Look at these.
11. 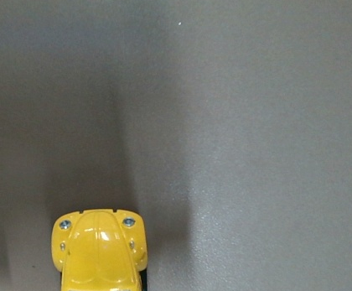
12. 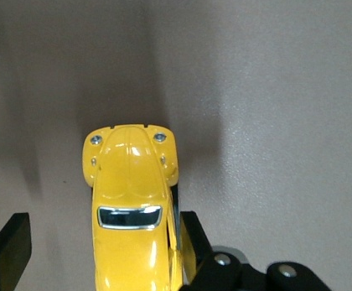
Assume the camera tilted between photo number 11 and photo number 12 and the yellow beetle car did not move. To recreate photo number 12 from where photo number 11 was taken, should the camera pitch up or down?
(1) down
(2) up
1
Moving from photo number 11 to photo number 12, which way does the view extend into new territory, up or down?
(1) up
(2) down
2
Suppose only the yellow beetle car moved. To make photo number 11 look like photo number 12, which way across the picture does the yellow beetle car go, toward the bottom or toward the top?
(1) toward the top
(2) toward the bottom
1
